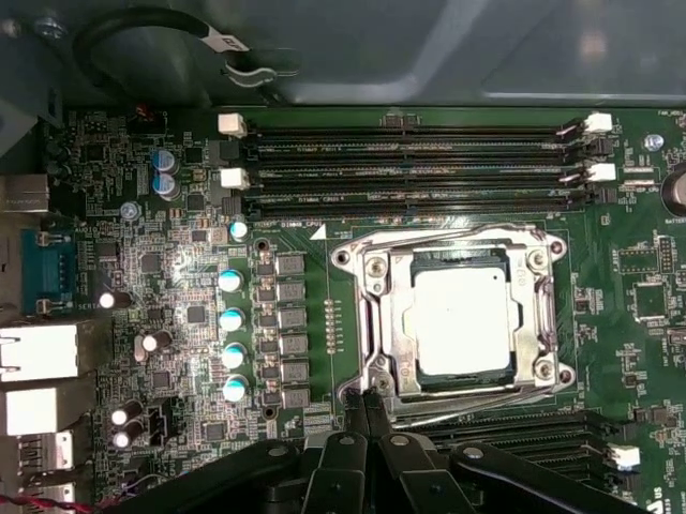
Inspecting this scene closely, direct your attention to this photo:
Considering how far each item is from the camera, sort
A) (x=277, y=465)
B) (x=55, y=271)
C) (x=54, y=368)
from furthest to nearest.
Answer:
(x=55, y=271), (x=54, y=368), (x=277, y=465)

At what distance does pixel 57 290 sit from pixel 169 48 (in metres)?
0.097

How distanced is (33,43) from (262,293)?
0.106 metres

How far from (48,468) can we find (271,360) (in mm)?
85

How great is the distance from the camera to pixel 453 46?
14.2 cm

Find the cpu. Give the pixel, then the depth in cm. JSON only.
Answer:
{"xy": [461, 319], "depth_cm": 17.4}

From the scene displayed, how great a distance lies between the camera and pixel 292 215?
0.174m

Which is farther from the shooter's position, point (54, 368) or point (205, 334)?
point (205, 334)

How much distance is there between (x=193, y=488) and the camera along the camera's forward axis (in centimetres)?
8.2

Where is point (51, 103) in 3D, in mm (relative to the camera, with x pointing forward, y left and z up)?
(128, 88, 49)

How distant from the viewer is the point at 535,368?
178 mm

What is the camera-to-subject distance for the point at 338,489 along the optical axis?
84 mm

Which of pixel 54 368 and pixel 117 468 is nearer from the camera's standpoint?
pixel 54 368

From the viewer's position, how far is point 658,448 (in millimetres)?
191

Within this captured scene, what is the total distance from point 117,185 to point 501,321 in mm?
165

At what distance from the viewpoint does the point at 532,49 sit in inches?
5.70

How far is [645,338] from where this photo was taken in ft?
0.632

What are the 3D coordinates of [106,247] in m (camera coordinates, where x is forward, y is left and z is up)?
(0.166, 0.092, 0.007)
